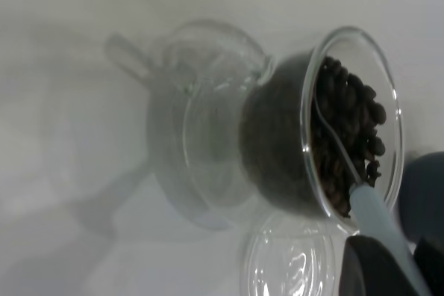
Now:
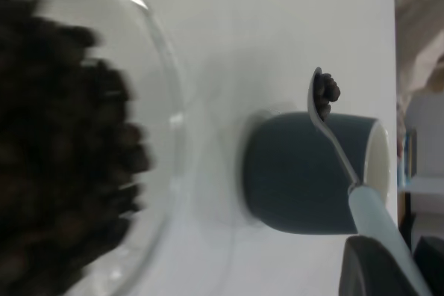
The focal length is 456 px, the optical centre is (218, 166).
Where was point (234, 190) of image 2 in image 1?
[395, 217]
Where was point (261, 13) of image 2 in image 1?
[414, 77]
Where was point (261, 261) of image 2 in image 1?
hidden
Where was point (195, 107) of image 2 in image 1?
hidden
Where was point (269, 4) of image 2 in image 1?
[420, 70]
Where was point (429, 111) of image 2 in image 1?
out of view
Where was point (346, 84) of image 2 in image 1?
out of view
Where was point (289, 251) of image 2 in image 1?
hidden
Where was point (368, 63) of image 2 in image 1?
out of view
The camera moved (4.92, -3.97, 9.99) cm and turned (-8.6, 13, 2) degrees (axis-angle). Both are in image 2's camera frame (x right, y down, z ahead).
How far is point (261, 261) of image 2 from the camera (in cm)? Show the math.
Same point in image 1: hidden, so can't triangulate
Depth by eye: about 37.9 cm
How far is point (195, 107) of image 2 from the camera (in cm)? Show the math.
Same point in image 1: hidden, so can't triangulate
Depth by eye: about 29.0 cm
